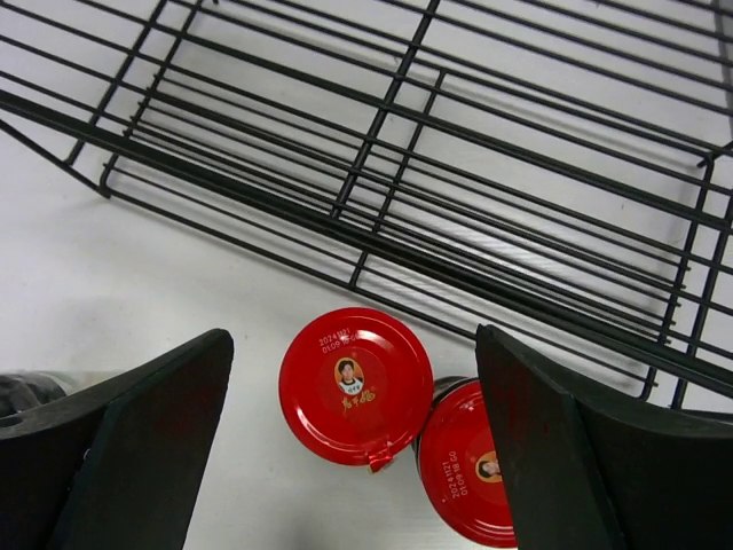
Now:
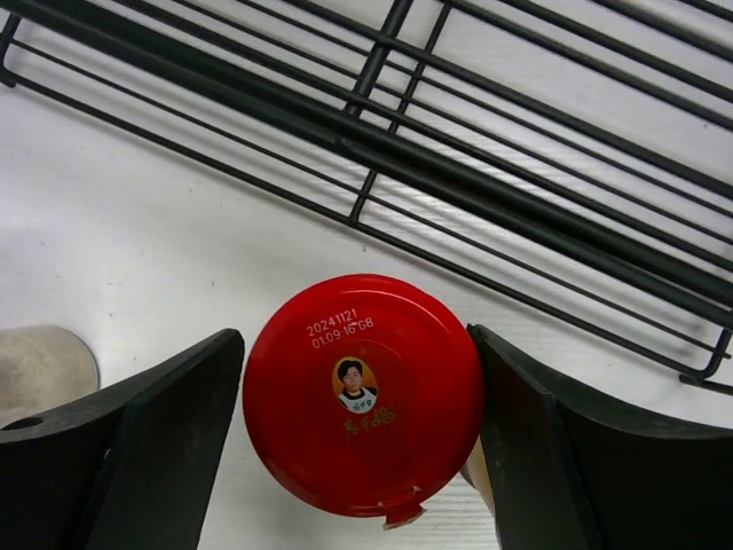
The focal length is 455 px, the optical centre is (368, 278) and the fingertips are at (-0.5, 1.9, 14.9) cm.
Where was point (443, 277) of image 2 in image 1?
[426, 329]
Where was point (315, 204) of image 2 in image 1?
[323, 274]
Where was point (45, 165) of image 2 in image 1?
[126, 252]
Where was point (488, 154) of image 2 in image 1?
[452, 233]
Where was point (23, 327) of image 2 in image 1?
[102, 371]
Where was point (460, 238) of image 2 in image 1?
[437, 298]
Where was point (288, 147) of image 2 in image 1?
[301, 232]
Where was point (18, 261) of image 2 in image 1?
[102, 323]
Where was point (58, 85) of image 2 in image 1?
[139, 195]
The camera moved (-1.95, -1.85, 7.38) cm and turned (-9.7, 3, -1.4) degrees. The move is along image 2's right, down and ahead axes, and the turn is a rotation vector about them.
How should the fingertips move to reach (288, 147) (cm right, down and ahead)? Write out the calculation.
Match in image 1: (301, 232)
Lens distortion: small, but the parallax is too slight for a reliable depth
Depth ≈ 25.7 cm
Right of the camera = (x − centre x) × depth / focal length = (288 − 368) × 25.7 / 455 = -4.5 cm
Down from the camera = (y − centre y) × depth / focal length = (147 − 278) × 25.7 / 455 = -7.4 cm
From the fingertips = (right, down, depth) − fingertips = (-4.5, -7.4, 25.7) − (-0.5, 1.9, 14.9) = (-4.0, -9.3, 10.8) cm
Between the fingers? no
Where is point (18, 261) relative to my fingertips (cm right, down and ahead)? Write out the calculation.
Match in image 1: (102, 323)
Lens distortion: small
With the camera's turn undone = (102, 323) rotated by (9.7, -3, 1.4) degrees = (69, 239)
Disparity in x = 69 − 18 = 51 px
Pixels from centre = 69 − 368 = -299 px
Depth = (focal length × move right − pixels from centre × move ahead) / disparity = (455 × (-1.95) − (-299) × 7.38) / 51 = (-887.25 − (-2206.62)) / 51 = 1319.37 / 51 = 25.9 cm
Right of the camera ≈ -20.3 cm
Down from the camera ≈ -1.0 cm
From the fingertips = (right, down, depth) − fingertips = (-20.3, -1.0, 25.9) − (-0.5, 1.9, 14.9) = (-19.8, -2.9, 11.0) cm
Between the fingers? no
